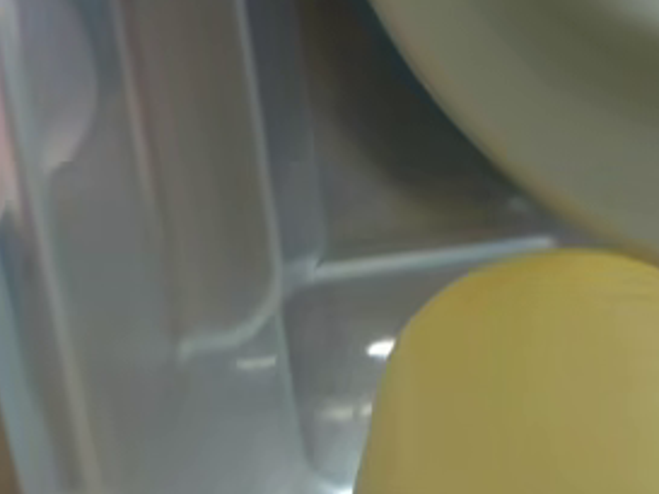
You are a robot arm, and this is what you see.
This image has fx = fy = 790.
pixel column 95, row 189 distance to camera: 20.0 centimeters
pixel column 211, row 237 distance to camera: 20.9 centimeters
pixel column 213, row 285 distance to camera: 21.0 centimeters
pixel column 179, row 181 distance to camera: 20.7 centimeters
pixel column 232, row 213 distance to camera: 20.8 centimeters
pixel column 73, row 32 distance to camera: 19.4 centimeters
